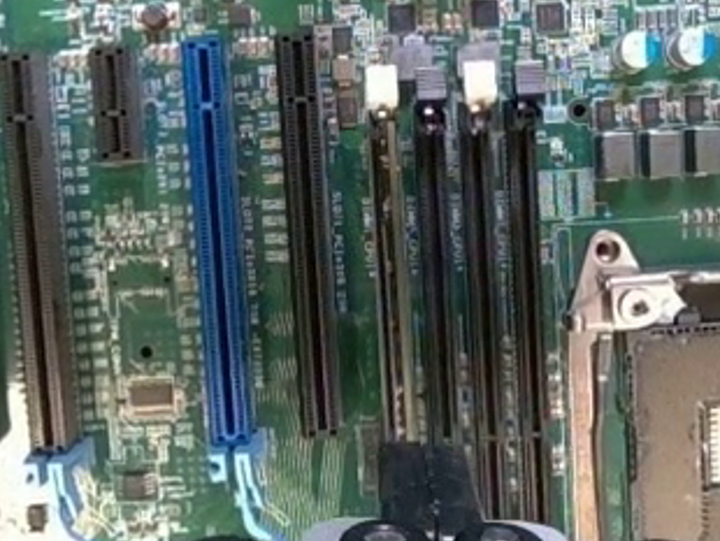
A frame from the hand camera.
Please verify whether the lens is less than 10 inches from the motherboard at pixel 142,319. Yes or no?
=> Yes.
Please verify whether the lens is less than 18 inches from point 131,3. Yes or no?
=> Yes.
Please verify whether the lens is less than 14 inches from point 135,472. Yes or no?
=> Yes.
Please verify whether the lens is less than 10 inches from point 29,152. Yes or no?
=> Yes.
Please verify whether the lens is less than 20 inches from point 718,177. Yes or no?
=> Yes.
